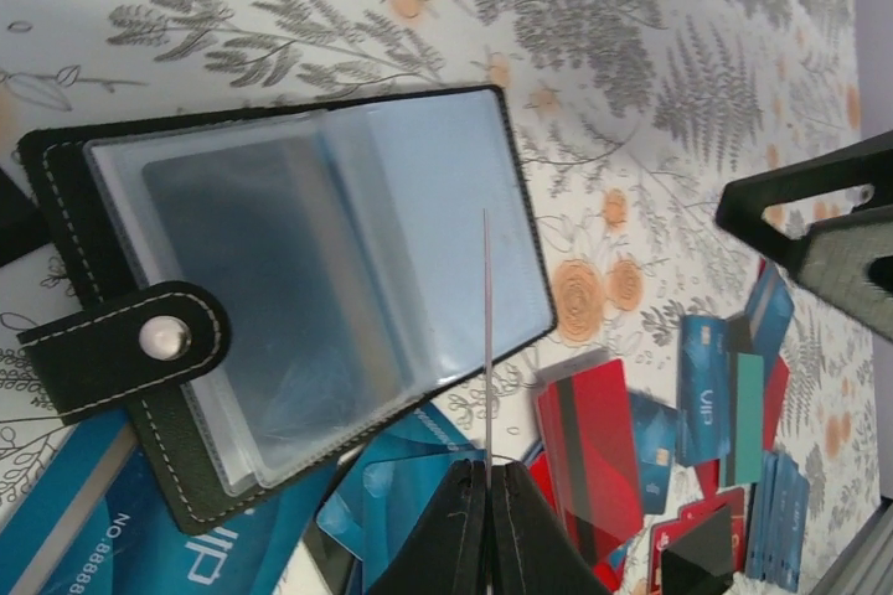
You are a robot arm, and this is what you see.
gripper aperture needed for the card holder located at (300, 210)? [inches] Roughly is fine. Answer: 4 inches
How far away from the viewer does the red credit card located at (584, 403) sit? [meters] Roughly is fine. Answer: 0.24 meters
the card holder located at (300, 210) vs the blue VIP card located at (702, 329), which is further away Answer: the blue VIP card
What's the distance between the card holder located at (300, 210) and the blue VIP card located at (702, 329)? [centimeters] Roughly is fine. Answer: 26 centimeters
